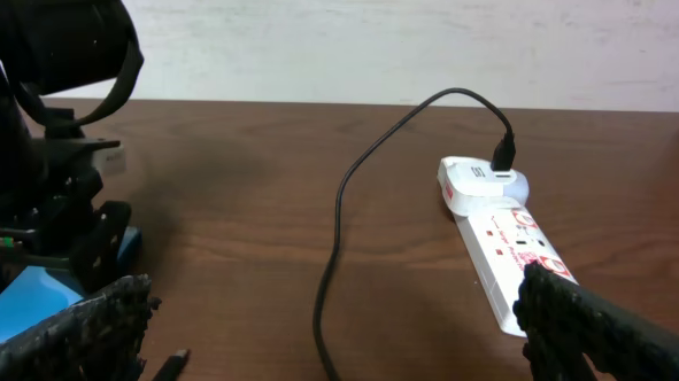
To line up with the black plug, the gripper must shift right.
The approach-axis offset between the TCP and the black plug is 23 centimetres.
